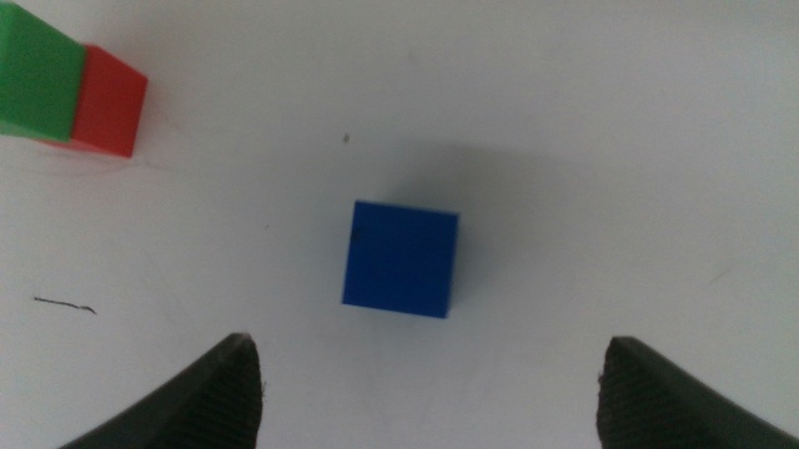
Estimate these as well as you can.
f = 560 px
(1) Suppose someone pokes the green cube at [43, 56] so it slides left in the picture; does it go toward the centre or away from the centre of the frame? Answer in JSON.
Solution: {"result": "away from the centre"}
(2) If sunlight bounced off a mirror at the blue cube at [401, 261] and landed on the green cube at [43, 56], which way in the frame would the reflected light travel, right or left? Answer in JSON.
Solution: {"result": "left"}
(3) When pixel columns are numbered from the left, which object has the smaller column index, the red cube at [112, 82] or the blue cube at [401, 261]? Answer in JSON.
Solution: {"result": "the red cube"}
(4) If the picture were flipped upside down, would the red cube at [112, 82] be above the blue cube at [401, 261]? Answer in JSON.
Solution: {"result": "no"}
